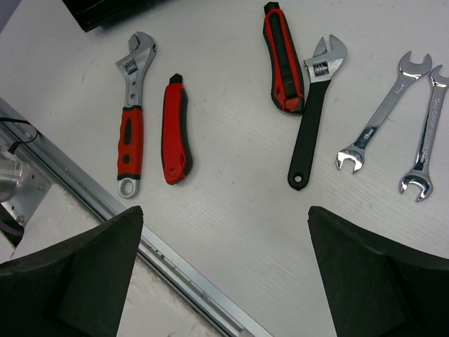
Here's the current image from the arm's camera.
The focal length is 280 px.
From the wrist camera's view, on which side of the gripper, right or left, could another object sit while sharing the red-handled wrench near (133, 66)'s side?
left
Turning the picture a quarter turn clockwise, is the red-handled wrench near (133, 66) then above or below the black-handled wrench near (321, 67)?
above
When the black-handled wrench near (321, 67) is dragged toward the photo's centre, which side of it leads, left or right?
left
